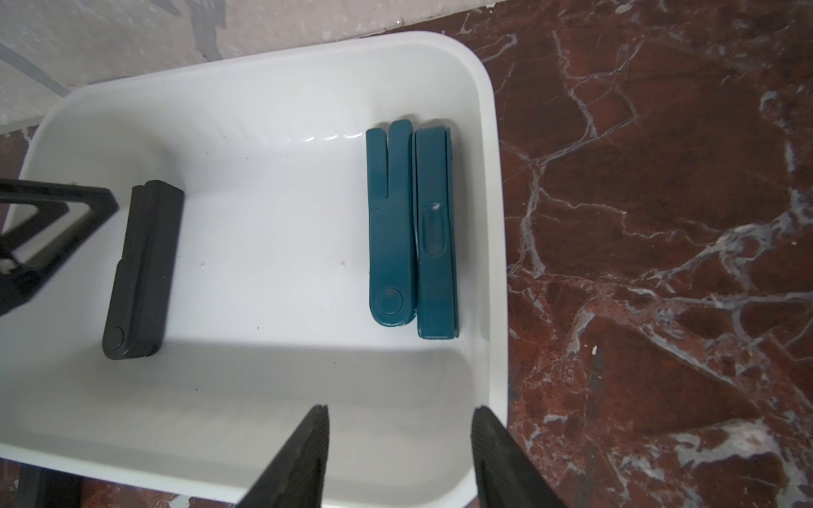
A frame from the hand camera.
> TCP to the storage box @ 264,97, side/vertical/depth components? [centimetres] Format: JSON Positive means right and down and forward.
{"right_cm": -10.5, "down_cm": -9.2, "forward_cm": 18.5}
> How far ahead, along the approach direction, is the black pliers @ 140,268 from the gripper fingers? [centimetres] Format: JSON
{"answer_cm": 14.4}
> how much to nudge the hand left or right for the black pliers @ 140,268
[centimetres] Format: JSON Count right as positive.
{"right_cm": -21.5}
